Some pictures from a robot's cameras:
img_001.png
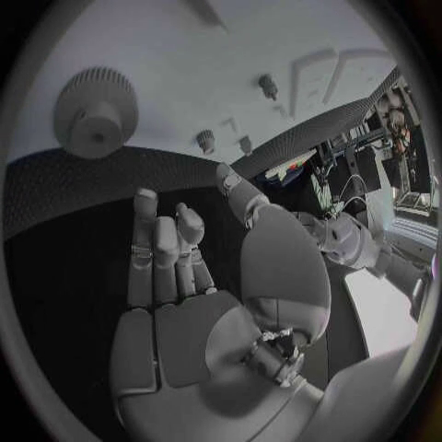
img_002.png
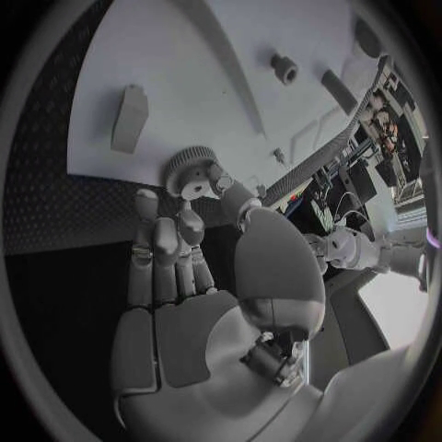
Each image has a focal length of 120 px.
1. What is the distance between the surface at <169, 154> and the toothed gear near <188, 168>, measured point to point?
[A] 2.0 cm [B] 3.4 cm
A
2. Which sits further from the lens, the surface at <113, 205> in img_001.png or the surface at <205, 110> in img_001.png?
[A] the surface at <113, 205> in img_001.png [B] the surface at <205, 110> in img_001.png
A
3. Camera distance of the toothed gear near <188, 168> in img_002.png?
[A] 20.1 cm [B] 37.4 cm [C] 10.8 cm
C
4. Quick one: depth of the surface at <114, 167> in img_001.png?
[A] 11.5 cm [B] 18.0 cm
A
